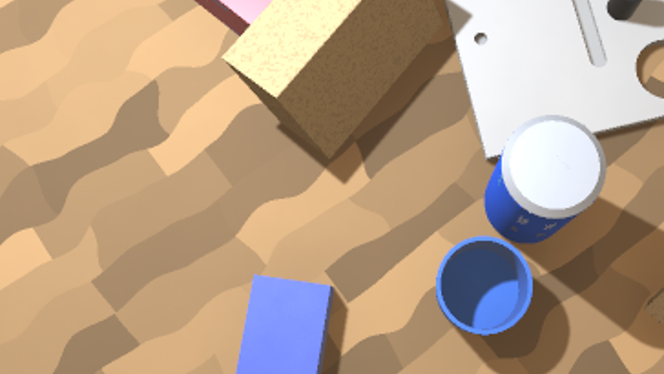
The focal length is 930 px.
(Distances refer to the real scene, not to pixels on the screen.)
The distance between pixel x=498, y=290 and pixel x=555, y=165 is 14.3 cm.
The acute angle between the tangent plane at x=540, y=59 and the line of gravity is 90°.
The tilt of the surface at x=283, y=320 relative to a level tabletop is 0°.
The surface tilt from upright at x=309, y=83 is 18°.
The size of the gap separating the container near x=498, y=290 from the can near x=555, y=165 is 0.8 cm.
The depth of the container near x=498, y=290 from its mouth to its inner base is 4.7 cm.
